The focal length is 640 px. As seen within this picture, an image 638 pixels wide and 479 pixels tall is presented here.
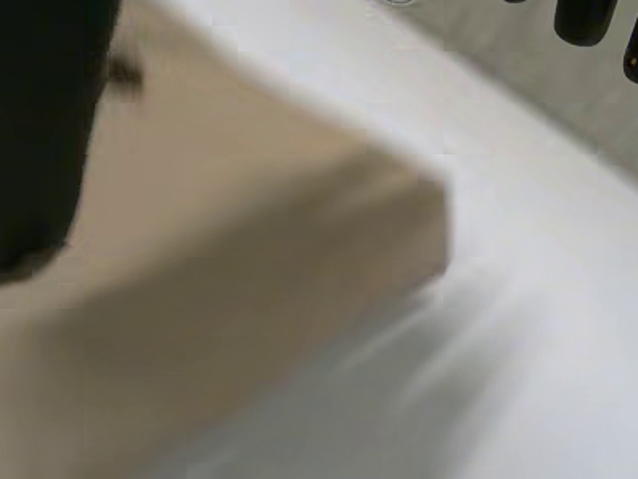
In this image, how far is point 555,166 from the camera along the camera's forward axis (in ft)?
1.472

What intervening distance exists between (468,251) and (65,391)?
19.6 centimetres

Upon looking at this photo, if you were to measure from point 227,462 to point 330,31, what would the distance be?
0.373 metres

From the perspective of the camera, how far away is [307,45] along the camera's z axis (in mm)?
435

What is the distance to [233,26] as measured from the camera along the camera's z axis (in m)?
0.412

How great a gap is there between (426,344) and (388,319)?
0.018 m

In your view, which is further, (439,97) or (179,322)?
(439,97)

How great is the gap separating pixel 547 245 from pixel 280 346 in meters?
0.194

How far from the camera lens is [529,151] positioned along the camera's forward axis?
45.2 cm

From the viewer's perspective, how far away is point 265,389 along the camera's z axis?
0.663 ft

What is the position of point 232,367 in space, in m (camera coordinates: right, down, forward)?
(-0.027, 0.040, 0.204)

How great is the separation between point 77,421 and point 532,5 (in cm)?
55.2

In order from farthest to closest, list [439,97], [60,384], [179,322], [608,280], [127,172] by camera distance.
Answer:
[439,97]
[608,280]
[127,172]
[179,322]
[60,384]

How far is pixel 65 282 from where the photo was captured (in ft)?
0.676

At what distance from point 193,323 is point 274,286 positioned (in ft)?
0.123

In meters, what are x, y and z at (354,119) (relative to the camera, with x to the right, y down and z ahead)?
(0.021, -0.070, 0.372)

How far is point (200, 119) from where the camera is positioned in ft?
0.994

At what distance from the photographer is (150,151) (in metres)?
0.270

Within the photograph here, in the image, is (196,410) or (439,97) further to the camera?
(439,97)

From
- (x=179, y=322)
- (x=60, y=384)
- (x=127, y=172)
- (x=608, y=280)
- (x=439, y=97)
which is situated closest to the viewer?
(x=60, y=384)

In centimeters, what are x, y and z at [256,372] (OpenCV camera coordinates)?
(-2.0, 4.2, 20.6)

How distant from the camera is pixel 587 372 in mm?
269
